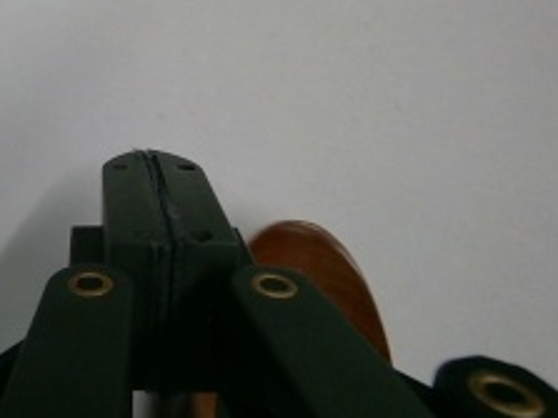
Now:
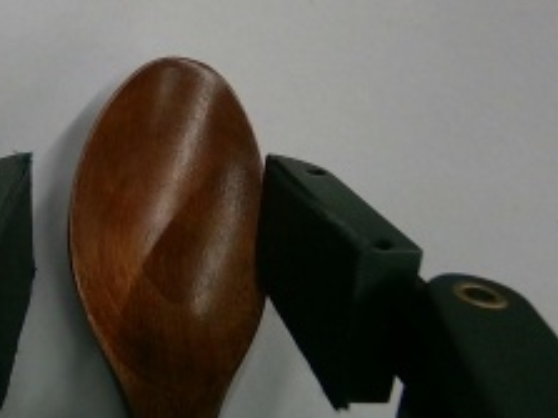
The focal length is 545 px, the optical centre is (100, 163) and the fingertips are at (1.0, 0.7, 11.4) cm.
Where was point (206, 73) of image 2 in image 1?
[324, 237]
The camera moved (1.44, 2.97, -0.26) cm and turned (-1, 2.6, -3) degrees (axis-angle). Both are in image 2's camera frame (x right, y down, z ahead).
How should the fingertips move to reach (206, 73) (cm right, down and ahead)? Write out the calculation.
Same point in image 1: (324, 237)
Lens distortion: small
Corrected for the turn = (324, 237) rotated by (1, -2.6, 3) degrees = (291, 237)
Parallax in y = 237 - 73 = 164 px
Pixels from centre = 237 - 163 = 74 px
Depth = (focal length * move down - pixels from centre * move ahead) / parallax = (545 * 2.97 - 74 * (-0.26)) / 164 = (1618.65 - (-19.24)) / 164 = 1637.89 / 164 = 10.0 cm
Right of the camera = (x - centre x) * depth / focal length = (206 - 100) * 10.0 / 545 = 1.9 cm
Down from the camera = (y - centre y) * depth / focal length = (73 - 163) * 10.0 / 545 = -1.7 cm
From the fingertips = (right, down, depth) - fingertips = (1.9, -1.7, 10.0) - (1.0, 0.7, 11.4) = (0.9, -2.4, -1.4) cm
Between the fingers? no
